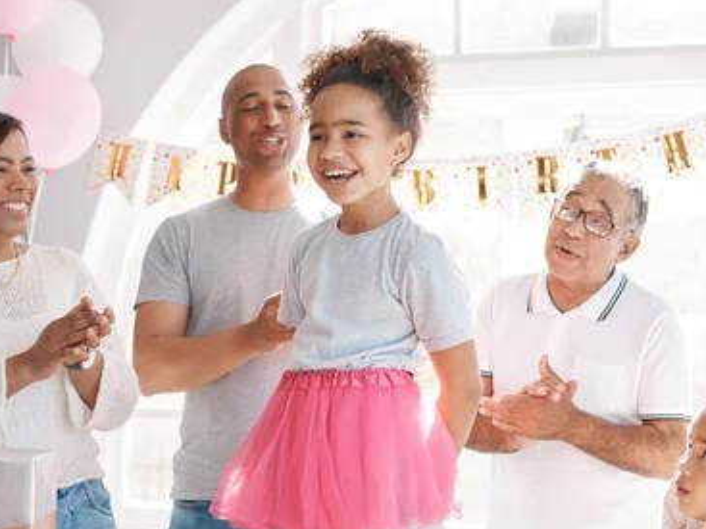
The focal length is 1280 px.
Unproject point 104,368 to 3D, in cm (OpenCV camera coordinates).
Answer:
(-41, 17, 213)

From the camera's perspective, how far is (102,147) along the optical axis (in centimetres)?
328

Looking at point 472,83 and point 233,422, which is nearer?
point 233,422

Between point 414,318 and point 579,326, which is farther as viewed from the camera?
point 579,326

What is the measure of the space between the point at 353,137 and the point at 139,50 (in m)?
1.63

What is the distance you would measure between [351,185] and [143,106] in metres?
1.59

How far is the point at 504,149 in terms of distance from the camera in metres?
3.40

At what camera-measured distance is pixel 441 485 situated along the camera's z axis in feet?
6.08

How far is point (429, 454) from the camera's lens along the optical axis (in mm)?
1857

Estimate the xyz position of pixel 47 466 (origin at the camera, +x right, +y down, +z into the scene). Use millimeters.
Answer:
(-406, 269, 1726)

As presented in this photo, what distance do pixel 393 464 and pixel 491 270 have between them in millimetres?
1600

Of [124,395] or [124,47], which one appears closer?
[124,395]

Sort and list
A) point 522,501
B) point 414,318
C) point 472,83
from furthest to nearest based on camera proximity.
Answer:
1. point 472,83
2. point 522,501
3. point 414,318

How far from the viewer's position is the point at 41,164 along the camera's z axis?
3.00 metres

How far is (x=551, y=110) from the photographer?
334 centimetres

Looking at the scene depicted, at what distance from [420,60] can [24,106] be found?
123cm

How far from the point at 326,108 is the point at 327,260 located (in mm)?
233

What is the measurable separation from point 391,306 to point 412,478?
0.85 feet

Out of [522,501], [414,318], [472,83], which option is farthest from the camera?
[472,83]

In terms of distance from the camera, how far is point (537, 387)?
2.14m

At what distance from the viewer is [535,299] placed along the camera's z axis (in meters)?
2.38

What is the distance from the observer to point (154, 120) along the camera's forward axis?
3.46m

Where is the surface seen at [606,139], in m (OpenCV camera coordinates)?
(0.60, -0.29, 2.98)
